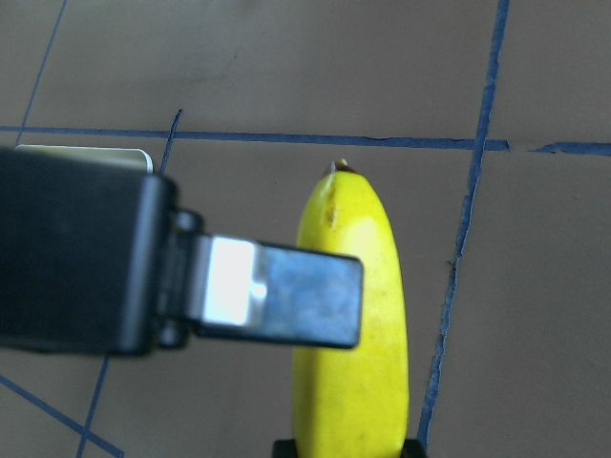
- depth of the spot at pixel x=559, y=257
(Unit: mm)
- That's 345 mm.
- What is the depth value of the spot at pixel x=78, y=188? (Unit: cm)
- Roughly 9.1 cm.
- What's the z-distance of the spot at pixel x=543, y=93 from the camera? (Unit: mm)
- Estimated at 379 mm.
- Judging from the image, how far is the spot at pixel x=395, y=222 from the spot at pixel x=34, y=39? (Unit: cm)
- It's about 84.9 cm.
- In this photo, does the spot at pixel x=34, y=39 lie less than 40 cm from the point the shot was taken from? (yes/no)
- no
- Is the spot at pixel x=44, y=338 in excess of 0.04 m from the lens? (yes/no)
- yes
